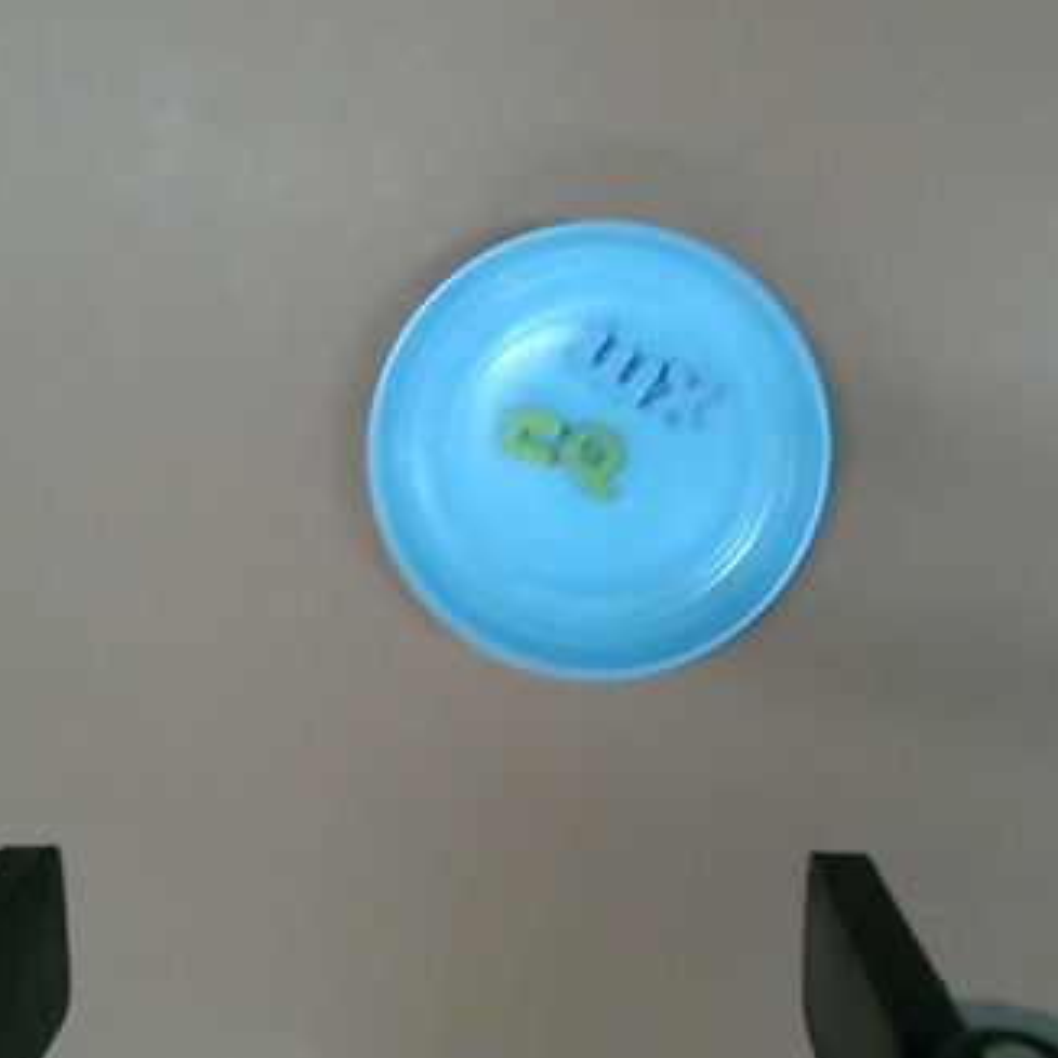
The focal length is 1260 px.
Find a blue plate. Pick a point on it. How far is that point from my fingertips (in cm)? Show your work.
Where the fingertips would meet: pixel (434, 924), depth ≈ 16.4 cm
Blue plate: pixel (569, 579), depth ≈ 57.3 cm
Forward = object depth - fingertip depth = 57.3 - 16.4 = 40.9 cm
Right of the fingertips ≈ 3.6 cm
Down from the fingertips ≈ -0.3 cm
Straight-line distance = sqrt(forward^2 + right^2 + down^2) = sqrt(40.9^2 + 3.6^2 + (-0.3)^2) = 41.1 cm
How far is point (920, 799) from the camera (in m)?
0.588
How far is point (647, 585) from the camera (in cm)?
57.0
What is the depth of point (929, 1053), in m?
0.112
